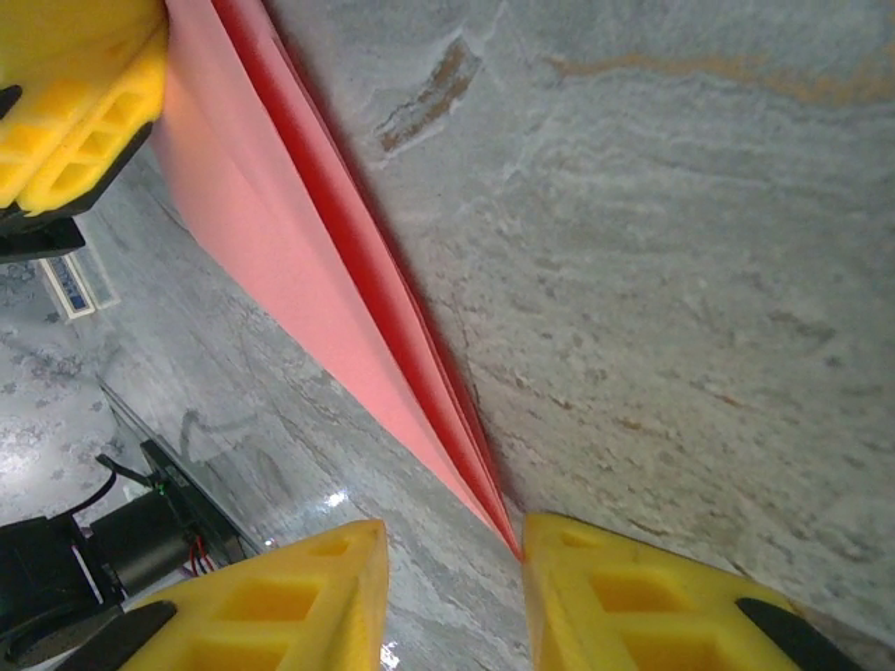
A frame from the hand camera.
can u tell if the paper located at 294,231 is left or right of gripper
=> left
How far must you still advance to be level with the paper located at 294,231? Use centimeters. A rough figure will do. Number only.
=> 4
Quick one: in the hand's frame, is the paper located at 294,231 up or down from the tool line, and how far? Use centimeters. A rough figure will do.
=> 4 up
